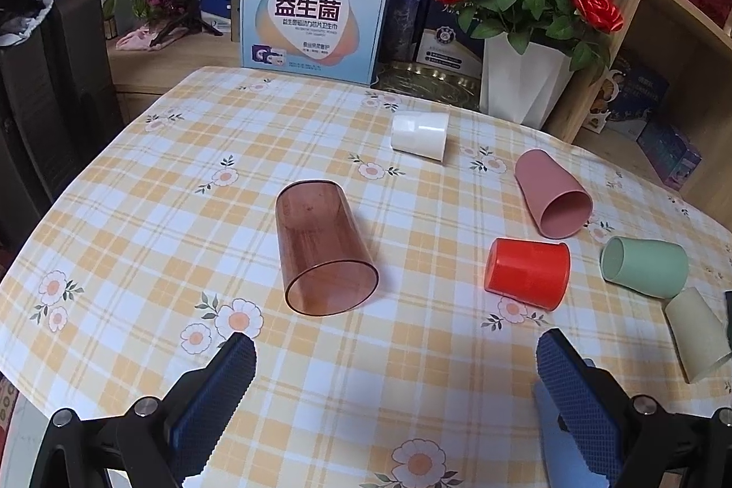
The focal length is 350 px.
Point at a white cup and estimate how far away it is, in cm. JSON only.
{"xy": [419, 133], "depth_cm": 40.7}
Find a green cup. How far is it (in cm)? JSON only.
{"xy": [649, 266], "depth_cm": 32.4}
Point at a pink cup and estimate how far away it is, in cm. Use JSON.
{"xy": [548, 182], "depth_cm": 37.0}
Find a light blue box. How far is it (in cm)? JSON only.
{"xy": [312, 13], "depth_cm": 52.6}
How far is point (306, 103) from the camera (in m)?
0.490
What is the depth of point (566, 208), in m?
0.403
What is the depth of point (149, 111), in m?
0.424
